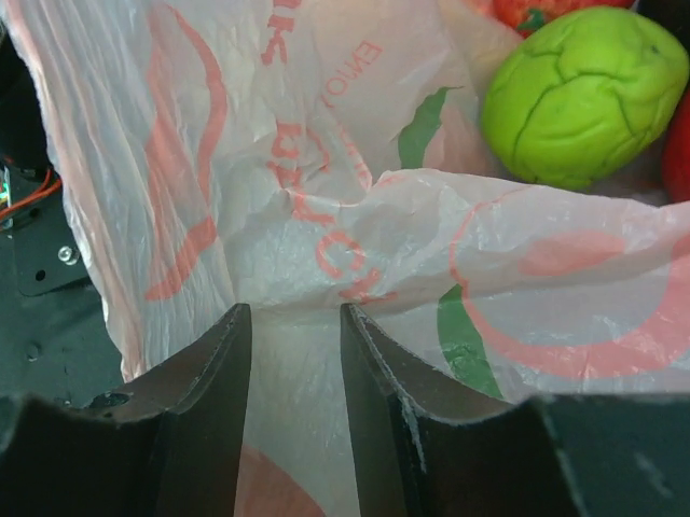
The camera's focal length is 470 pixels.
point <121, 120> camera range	12.7 centimeters
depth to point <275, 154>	15.2 centimeters
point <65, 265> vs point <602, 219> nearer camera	point <602, 219>
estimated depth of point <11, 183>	25.8 centimeters
